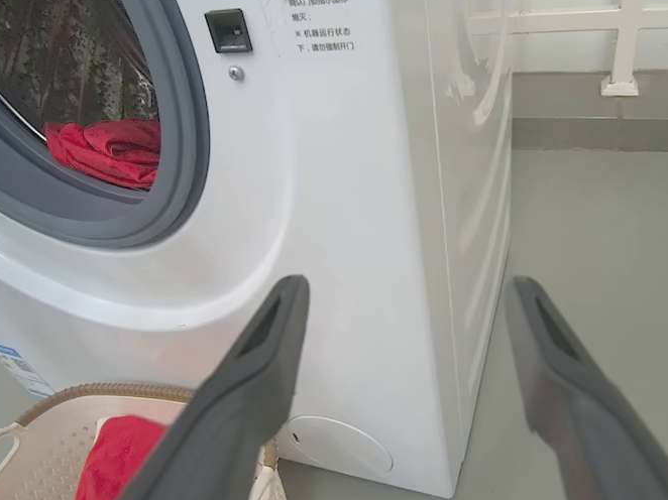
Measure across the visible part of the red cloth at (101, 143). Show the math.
Real span: about 5.1 cm
Opposite edges: (100, 178), (103, 122)
Span in pixels = sqrt((103 - 100)^2 + (178 - 122)^2) = 56 px
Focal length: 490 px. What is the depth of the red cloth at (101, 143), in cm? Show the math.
Depth = focal length * real span / span in pixels = 490 * 5.1 / 56 = 44.6 cm
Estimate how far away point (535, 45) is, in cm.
99.4
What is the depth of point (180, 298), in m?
0.409
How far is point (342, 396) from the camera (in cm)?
39.0
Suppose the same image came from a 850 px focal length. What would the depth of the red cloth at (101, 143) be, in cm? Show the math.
Depth = focal length * real span / span in pixels = 850 * 5.1 / 56 = 77.4 cm
